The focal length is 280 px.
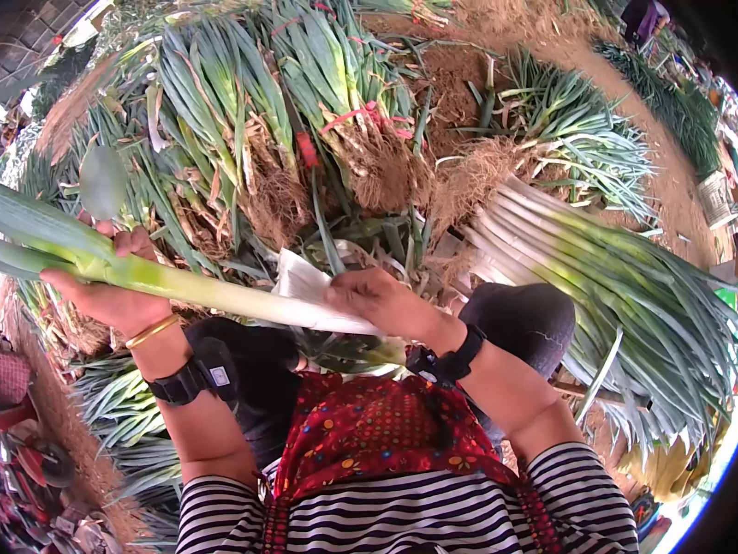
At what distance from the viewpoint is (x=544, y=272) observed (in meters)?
0.486

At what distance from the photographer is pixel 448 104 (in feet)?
3.248

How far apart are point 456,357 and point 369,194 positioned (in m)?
0.546

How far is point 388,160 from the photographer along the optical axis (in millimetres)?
712

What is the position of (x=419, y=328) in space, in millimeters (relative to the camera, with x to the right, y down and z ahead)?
(53, 53, 290)

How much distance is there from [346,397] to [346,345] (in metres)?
0.283

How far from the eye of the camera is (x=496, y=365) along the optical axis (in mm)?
274

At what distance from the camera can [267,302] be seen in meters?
0.254

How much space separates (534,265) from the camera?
0.496 metres

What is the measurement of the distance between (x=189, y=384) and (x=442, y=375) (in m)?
0.289

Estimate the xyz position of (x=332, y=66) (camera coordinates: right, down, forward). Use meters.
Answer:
(-0.085, -0.577, 0.617)

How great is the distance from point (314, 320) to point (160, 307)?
6.08 inches

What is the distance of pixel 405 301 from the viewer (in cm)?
28.3

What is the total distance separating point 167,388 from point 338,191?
2.156 ft

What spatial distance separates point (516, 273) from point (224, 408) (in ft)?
1.822

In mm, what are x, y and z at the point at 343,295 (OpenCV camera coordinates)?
(-25, 19, 280)

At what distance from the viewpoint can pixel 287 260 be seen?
31.2 cm

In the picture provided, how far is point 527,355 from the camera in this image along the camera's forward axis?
1.182 ft
